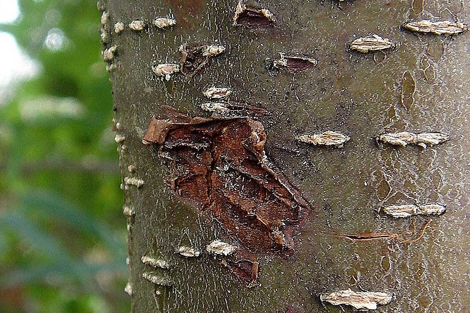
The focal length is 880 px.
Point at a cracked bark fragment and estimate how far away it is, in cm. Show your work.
Location: (231, 180)
Opposite edges: (155, 118), (292, 249)
Size in pixels = sqrt((292 - 155)^2 + (249 - 118)^2) = 190 px
Real size ≈ 3.0 cm
Distance = focal length * real size / size in pixels = 880 * 3.0 / 190 = 13.9 cm
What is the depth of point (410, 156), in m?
0.134
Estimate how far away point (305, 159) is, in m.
0.134
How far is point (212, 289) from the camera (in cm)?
14.0
